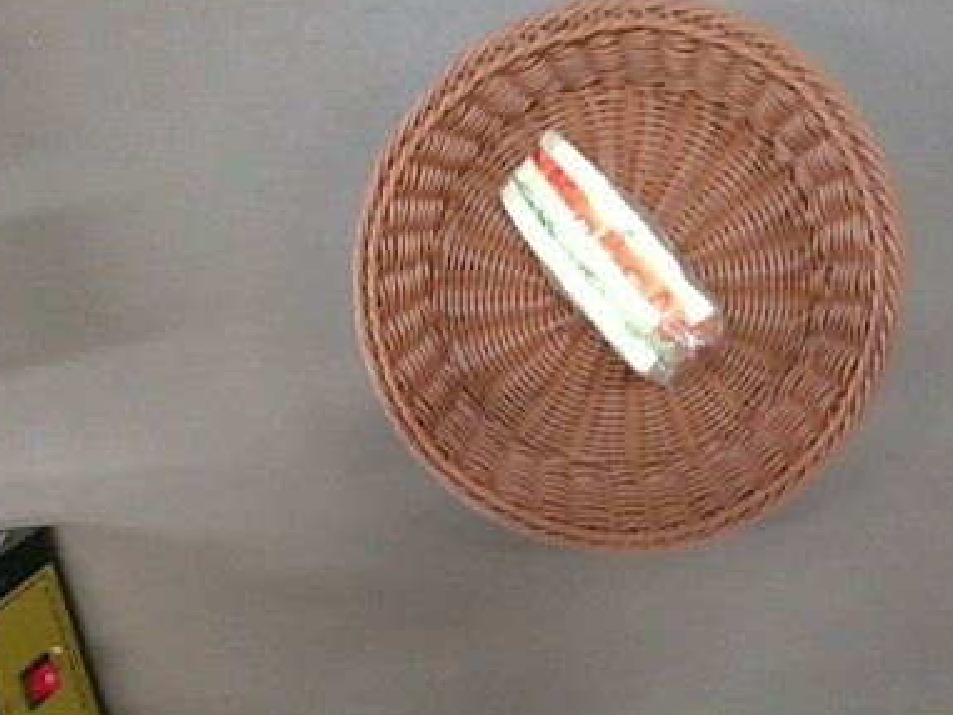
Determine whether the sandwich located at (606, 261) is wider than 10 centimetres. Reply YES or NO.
NO
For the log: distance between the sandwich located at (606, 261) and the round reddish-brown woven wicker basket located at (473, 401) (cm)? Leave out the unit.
14.7
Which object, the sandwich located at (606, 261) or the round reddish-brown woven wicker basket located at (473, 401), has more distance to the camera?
round reddish-brown woven wicker basket
